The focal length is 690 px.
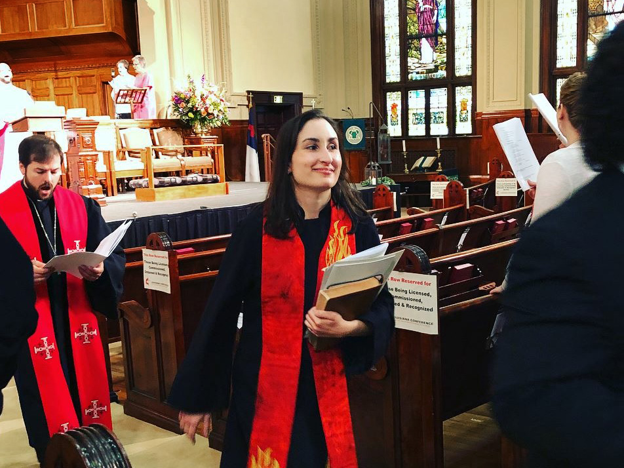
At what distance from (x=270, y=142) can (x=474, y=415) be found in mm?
8945

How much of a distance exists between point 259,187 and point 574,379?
9441mm

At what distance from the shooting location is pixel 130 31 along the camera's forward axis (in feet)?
39.6

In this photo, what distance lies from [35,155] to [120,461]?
2.09 m

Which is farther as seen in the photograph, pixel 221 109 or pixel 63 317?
pixel 221 109

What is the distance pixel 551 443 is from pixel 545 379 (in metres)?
0.08

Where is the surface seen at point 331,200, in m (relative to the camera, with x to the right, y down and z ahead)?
(0.06, -0.10, 2.01)

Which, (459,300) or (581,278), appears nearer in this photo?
(581,278)

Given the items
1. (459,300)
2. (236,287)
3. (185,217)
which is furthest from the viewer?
(185,217)

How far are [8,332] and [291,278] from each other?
0.81m

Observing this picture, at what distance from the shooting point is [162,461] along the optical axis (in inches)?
131

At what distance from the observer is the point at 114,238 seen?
9.15 feet

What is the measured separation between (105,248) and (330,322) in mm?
1353

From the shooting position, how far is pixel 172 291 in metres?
3.51

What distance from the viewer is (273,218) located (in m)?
1.91

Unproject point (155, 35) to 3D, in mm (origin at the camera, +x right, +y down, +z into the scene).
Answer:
(-2627, -3344, 11567)

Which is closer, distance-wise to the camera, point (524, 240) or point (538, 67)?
point (524, 240)

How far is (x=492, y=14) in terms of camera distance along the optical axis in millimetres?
12078

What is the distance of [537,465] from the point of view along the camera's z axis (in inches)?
35.1

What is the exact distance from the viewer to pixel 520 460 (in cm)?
260

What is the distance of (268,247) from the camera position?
6.20 feet

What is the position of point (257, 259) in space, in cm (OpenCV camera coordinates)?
(-15, 7, 190)

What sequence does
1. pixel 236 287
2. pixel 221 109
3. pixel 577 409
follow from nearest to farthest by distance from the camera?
pixel 577 409 < pixel 236 287 < pixel 221 109
